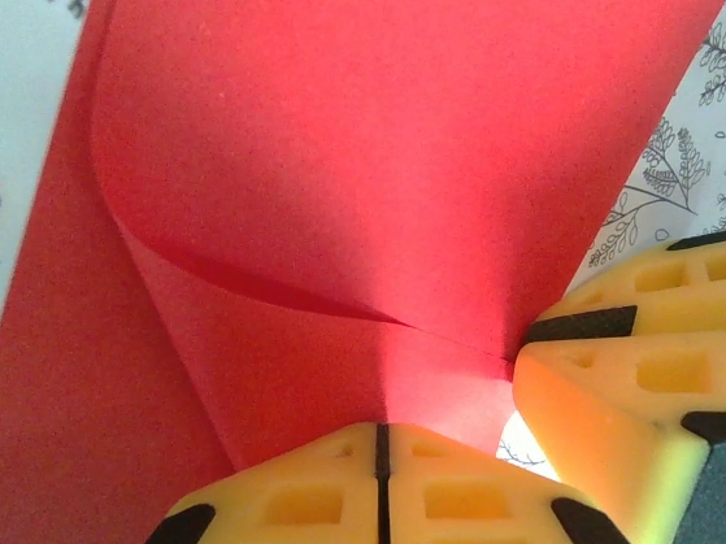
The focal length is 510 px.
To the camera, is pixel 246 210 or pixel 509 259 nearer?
pixel 246 210

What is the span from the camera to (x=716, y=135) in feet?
0.385

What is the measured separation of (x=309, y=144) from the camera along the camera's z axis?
6.7 cm

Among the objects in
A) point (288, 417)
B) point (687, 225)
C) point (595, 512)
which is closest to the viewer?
point (595, 512)

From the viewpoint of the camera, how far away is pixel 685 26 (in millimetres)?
97

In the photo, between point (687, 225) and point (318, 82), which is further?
point (687, 225)

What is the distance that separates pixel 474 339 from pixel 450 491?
0.035 m

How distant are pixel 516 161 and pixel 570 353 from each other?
0.119 feet

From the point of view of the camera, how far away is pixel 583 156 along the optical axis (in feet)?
0.314

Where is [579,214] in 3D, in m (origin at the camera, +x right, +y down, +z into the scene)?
(0.044, -0.012, 0.101)

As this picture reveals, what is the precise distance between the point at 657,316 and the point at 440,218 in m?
0.046

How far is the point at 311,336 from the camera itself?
7.9 cm

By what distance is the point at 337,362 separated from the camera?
84 mm

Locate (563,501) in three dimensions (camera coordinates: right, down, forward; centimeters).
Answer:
(2.5, 2.9, 6.3)

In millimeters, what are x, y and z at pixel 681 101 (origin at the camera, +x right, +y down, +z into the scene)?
(69, -37, 106)

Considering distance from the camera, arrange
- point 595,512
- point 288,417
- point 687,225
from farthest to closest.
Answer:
point 687,225, point 288,417, point 595,512

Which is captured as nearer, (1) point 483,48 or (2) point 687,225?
(1) point 483,48

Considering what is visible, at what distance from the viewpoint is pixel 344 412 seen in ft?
0.292

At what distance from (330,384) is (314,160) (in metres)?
0.038

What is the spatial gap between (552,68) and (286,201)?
52 mm

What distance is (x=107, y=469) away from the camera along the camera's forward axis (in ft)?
0.228

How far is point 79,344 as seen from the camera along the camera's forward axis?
62 millimetres
